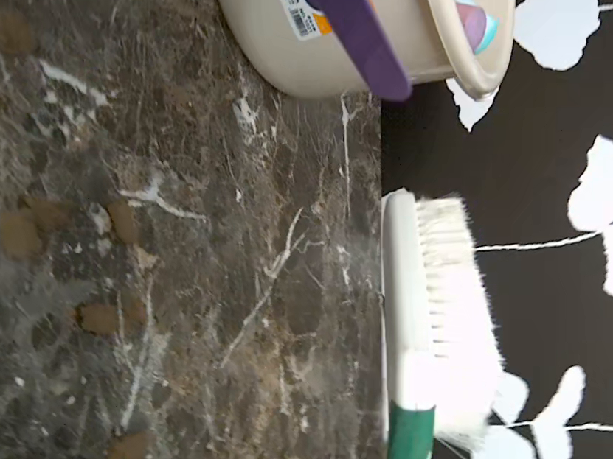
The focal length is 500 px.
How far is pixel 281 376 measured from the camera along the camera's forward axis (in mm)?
437

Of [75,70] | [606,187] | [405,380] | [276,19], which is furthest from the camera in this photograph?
[606,187]

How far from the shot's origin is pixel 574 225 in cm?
52.8

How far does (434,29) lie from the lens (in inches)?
12.82

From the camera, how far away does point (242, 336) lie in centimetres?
40.2

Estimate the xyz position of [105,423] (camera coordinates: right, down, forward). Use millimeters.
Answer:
(-121, 111, 300)

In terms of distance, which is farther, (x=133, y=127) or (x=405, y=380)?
(x=133, y=127)

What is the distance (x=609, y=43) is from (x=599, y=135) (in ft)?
0.287

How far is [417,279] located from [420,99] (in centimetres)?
55.0

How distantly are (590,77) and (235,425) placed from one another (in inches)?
19.36

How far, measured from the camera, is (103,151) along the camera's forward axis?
0.324 meters

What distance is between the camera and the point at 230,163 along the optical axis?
411 millimetres

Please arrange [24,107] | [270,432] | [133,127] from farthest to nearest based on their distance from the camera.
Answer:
1. [270,432]
2. [133,127]
3. [24,107]

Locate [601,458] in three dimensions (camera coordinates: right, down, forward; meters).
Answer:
(0.323, 0.233, 0.479)

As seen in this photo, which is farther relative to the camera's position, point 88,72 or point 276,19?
point 276,19

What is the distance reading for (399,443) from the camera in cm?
10.3

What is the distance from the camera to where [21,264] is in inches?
10.89

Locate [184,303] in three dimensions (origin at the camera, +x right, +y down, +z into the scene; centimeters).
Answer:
(-8.5, 5.2, 35.8)

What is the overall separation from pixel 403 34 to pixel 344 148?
21.9 cm

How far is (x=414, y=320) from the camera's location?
0.406ft

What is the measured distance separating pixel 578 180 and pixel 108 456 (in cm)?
51.2

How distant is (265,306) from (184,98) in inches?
6.34

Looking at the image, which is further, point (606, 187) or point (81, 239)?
point (606, 187)
